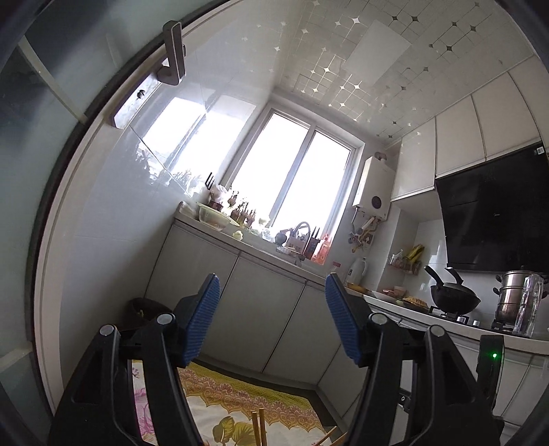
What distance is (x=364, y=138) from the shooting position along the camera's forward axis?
6.421ft

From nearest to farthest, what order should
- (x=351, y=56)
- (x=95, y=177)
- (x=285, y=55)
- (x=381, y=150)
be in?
(x=95, y=177), (x=351, y=56), (x=285, y=55), (x=381, y=150)

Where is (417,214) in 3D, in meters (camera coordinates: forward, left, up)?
(1.533, -1.234, 0.085)

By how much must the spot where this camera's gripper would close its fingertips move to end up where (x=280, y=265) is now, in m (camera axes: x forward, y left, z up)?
(0.986, -0.033, -0.183)

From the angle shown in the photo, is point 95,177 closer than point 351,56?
Yes

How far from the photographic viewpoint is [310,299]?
1136 millimetres

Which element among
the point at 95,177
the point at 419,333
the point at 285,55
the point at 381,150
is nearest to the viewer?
the point at 419,333

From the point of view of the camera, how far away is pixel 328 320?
3.748 ft

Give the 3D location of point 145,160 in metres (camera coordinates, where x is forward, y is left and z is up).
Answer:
(0.537, 0.392, 0.196)

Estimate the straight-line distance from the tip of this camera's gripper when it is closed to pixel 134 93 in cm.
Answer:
31.0

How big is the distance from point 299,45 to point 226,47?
42.95 inches

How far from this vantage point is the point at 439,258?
1.250 meters

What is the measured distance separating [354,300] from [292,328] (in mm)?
1153

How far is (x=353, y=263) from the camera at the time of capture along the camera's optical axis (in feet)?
5.661

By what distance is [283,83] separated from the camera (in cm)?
177.3

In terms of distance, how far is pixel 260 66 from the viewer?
1.065 meters

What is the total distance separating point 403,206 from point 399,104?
35.24 inches

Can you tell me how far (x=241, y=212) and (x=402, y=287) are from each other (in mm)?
1462

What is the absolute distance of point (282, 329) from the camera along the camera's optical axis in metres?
1.088

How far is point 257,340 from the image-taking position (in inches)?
41.61

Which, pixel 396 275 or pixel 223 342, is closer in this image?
pixel 223 342

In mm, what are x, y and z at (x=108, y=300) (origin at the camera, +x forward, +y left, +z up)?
(569, 620, -283)

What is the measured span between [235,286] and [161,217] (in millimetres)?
514

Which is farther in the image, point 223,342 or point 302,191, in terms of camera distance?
point 302,191

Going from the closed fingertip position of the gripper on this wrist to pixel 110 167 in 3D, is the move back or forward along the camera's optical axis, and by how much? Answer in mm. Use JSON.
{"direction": "forward", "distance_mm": 253}

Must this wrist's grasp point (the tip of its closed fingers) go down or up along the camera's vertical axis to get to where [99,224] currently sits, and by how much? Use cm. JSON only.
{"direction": "up", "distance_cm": 3.4}

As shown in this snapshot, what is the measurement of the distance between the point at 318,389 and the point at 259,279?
869 mm
